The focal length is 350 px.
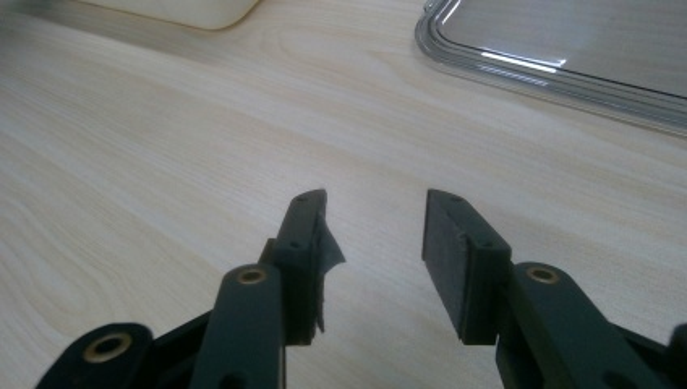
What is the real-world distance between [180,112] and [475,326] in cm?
21.4

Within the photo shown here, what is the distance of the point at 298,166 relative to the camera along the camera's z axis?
18.4 centimetres

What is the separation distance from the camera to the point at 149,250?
17.9cm

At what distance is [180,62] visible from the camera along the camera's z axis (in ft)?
0.818

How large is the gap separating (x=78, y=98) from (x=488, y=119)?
28.0 centimetres

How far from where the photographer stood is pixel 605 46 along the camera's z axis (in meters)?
0.176

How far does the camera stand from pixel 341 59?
0.706 ft

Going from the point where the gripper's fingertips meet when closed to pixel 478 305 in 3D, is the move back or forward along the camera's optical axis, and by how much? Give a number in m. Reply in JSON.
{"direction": "back", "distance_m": 0.038}

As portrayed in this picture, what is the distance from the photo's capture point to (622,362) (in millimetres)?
49

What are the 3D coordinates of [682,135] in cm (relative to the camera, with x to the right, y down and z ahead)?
(14.4, -2.5, 14.8)

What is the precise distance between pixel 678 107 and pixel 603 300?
0.096 meters

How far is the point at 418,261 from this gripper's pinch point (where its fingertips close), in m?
0.047

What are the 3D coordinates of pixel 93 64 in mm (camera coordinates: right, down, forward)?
(-195, -102, 273)

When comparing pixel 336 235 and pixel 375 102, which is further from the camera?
pixel 375 102

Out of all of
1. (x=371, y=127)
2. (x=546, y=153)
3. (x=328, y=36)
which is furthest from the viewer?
(x=328, y=36)

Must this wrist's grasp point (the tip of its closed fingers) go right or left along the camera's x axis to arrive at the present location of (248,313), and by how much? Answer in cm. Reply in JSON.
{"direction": "left", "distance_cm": 2.5}

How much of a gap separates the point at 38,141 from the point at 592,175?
330 mm

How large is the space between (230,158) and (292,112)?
43mm

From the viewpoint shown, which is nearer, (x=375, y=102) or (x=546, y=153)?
(x=546, y=153)

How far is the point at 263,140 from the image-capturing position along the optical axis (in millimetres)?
197

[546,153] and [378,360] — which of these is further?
[546,153]

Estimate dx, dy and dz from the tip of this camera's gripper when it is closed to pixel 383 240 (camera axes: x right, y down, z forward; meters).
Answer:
(0.009, 0.014, 0.042)

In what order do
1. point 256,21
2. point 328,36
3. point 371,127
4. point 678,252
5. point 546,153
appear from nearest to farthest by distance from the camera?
point 678,252, point 546,153, point 371,127, point 328,36, point 256,21

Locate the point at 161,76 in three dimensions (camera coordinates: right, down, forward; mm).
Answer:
(-128, -82, 246)

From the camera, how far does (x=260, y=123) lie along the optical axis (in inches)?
8.03

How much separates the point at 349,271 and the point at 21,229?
198 millimetres

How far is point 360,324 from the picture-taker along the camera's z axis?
0.140 m
